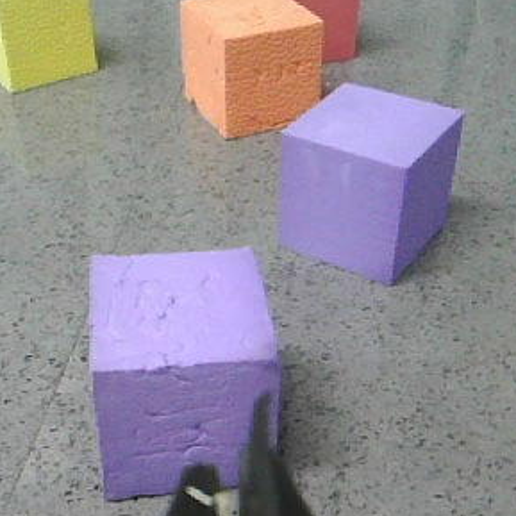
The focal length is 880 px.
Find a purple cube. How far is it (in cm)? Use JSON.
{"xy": [370, 156], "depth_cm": 36.0}
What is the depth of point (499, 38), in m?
0.607
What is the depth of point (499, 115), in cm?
51.8
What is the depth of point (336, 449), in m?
0.315
